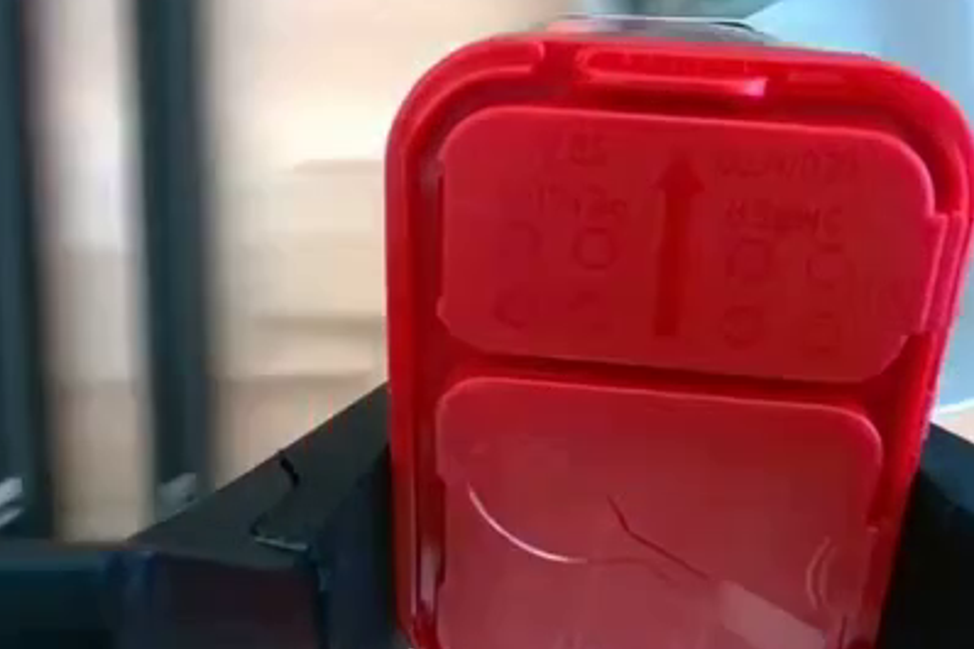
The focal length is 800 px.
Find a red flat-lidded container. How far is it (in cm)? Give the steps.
Pixel: (684, 194)
Edge pixels: (390, 355), (940, 355)
Size in pixels = 940 - 390 = 550 px
Real size ~ 4.9 cm
Distance from the camera = focal length * real size / size in pixels = 800 * 4.9 / 550 = 7.1 cm
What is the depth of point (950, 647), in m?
0.067
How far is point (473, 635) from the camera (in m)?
0.079
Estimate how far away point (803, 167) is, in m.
0.064
